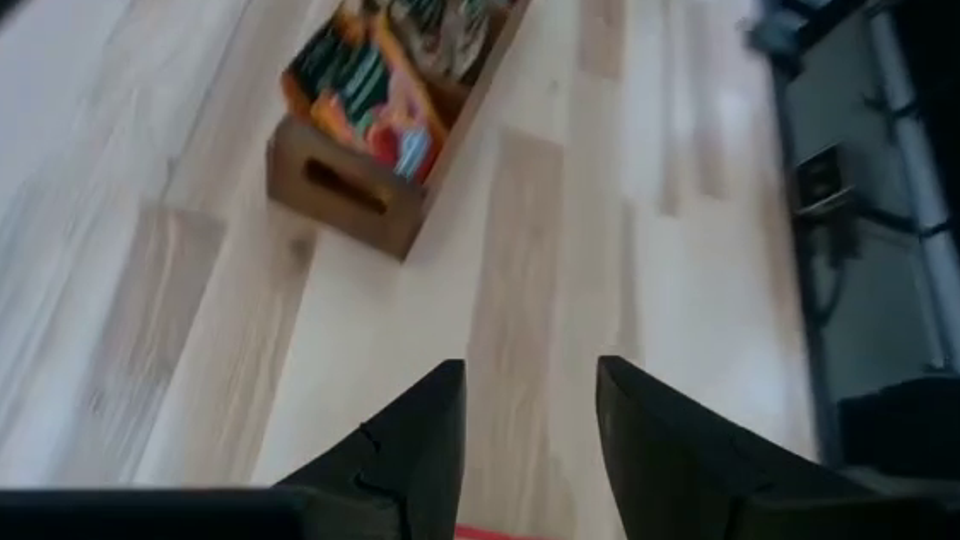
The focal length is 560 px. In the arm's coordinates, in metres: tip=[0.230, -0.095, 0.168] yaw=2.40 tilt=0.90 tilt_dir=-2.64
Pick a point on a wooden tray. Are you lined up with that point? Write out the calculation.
Wooden tray: pixel (328, 181)
Going straight down, the gripper lands at: (366, 496)
Gap right in the image ~ -0.040 m
Gap up in the image ~ 0.131 m
Image right, in the arm's axes = (cos(yaw), sin(yaw)) = (cos(2.40), sin(2.40)) = (-0.737, 0.675)
Image up, in the arm's axes = (-sin(yaw), cos(yaw)) = (-0.675, -0.737)
Move = gap right * image right + gap up * image up = -0.040 * (-0.737, 0.675) + 0.131 * (-0.675, -0.737) = (-0.059, -0.124) m
Target = tip + move = (0.230, -0.095) + (-0.059, -0.124) = (0.171, -0.219) m
Length of the move = sqrt((-0.059)**2 + (-0.124)**2) = 0.137 m
Lined up (within 0.02 m)? 0.137 >= 0.02, so no
